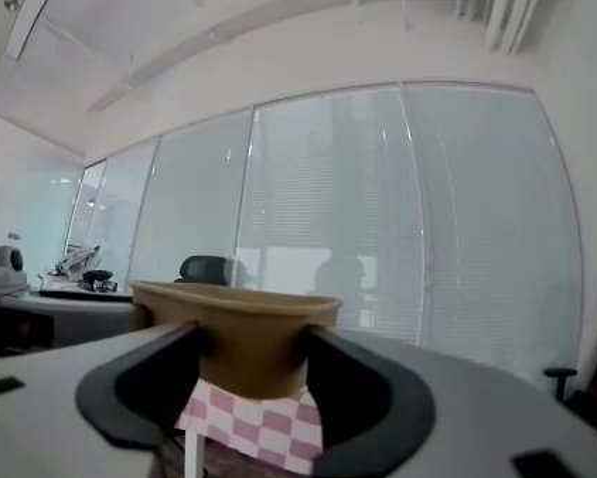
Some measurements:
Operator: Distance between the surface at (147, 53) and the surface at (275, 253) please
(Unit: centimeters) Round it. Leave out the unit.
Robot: 276
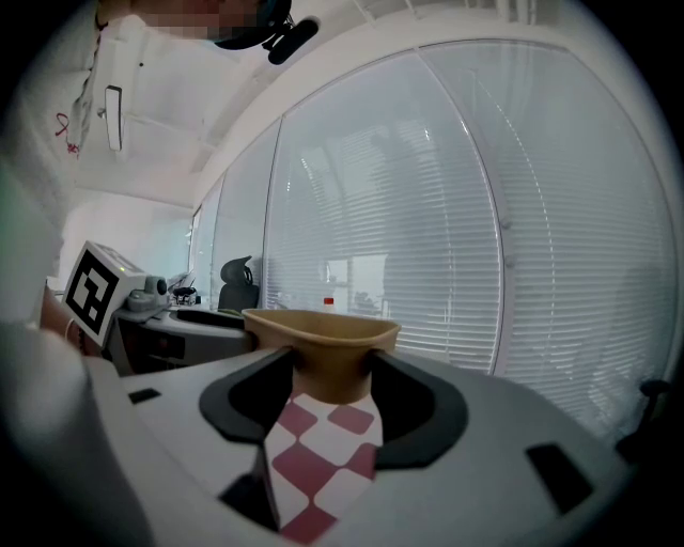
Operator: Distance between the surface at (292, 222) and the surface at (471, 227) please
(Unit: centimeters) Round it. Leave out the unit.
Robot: 78
